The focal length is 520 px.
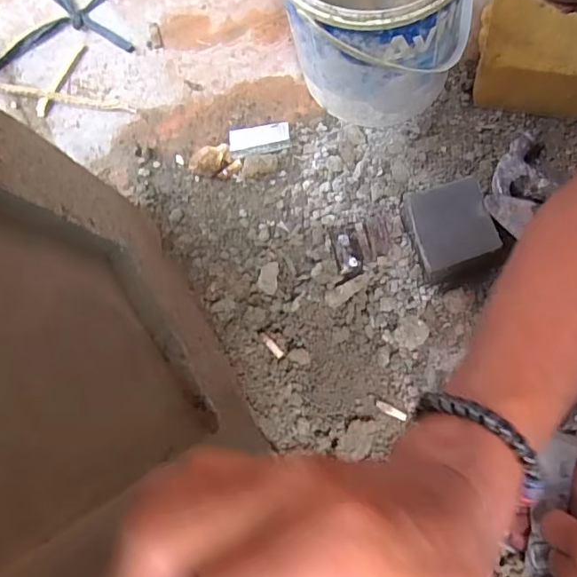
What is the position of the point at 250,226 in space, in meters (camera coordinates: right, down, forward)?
(-0.038, -0.069, 0.568)

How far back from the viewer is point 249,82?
60.2 cm

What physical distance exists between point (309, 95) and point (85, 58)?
271 millimetres

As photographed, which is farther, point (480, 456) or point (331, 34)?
point (331, 34)

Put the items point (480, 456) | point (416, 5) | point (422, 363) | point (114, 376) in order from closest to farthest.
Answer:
point (480, 456) → point (114, 376) → point (416, 5) → point (422, 363)

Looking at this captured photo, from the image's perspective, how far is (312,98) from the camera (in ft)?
1.93

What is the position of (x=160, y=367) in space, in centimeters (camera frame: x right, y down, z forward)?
(-9.5, 5.7, 42.4)

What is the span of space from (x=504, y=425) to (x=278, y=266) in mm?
362

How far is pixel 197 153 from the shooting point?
1.916 feet

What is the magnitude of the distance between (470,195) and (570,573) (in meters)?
0.30

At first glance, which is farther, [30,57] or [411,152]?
[30,57]

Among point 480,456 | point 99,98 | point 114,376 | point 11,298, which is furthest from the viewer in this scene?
point 99,98

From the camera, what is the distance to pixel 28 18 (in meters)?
0.64

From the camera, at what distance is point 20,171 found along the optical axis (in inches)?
13.33

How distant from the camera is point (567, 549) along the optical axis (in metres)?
0.34

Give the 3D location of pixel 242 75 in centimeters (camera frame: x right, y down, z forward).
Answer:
(-5.3, -25.5, 60.4)

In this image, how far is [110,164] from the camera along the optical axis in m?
0.61

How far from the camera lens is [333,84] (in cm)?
51.2

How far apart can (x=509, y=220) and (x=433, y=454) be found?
0.32m

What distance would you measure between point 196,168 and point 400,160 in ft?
0.74

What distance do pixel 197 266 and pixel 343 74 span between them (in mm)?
254

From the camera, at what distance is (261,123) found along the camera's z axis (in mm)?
590

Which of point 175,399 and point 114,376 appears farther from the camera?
point 175,399
